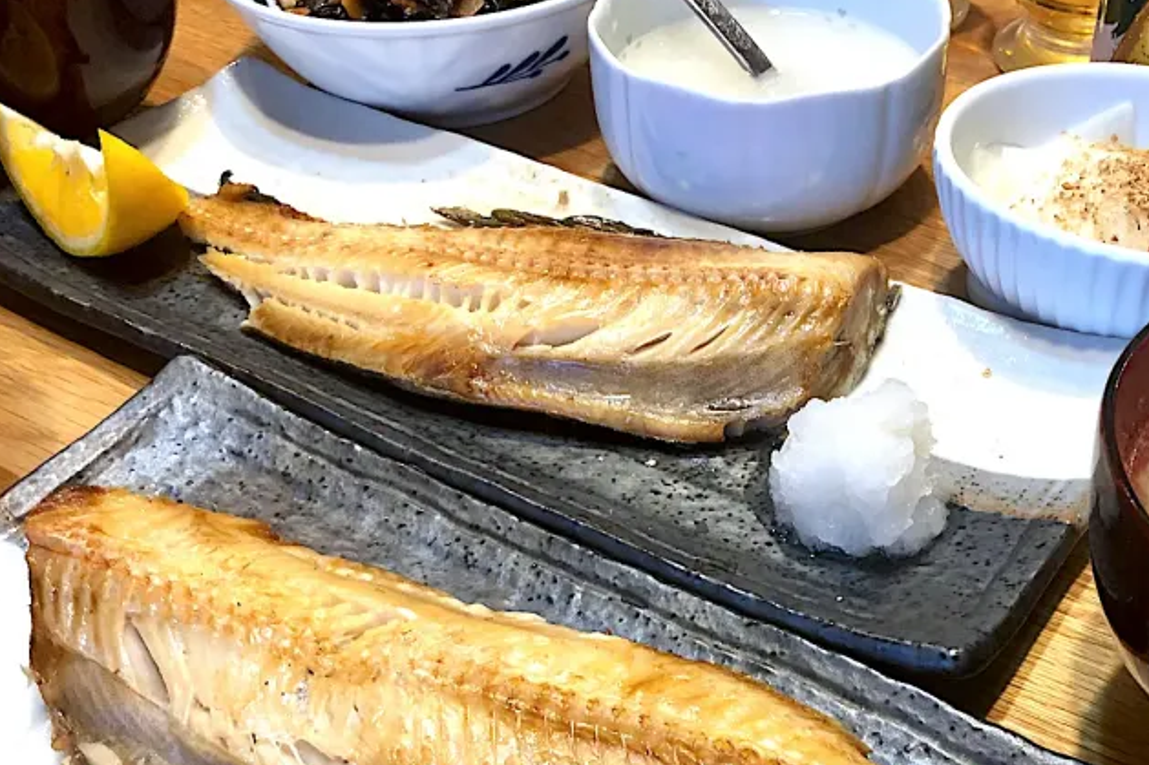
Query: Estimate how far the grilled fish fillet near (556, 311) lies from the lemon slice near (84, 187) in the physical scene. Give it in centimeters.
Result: My estimate is 12.6 centimeters.
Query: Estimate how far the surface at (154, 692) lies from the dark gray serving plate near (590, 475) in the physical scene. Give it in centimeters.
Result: My estimate is 11.1 centimeters.
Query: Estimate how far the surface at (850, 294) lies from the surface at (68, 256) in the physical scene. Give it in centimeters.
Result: My estimate is 20.2 centimeters.
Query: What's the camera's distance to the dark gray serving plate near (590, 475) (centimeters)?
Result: About 42.3 centimeters.
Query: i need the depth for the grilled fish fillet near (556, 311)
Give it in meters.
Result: 0.442 meters from the camera.
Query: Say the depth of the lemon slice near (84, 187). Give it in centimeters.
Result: 46.3 centimeters from the camera.
